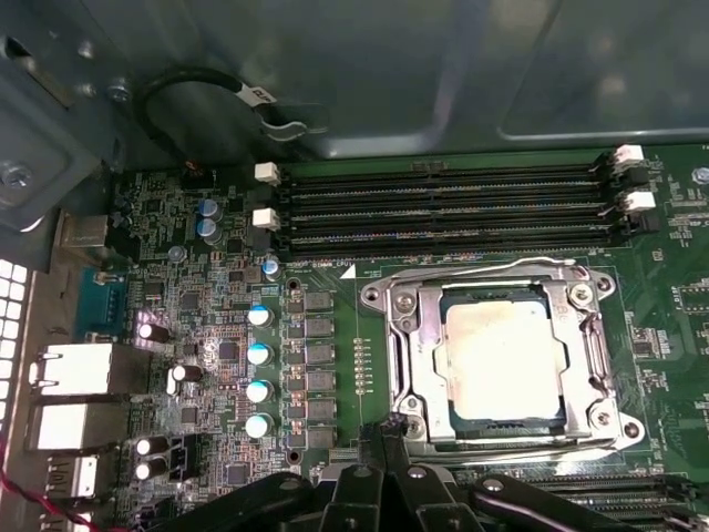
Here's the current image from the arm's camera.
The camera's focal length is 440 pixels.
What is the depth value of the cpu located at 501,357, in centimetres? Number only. 16.6
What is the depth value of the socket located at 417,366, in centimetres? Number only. 16.8
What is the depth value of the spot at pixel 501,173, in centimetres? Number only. 19.2
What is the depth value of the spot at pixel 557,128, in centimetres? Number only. 18.6
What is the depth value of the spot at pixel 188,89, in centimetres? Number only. 15.0
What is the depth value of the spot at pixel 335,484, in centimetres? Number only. 10.6
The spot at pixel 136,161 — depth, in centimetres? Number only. 19.4
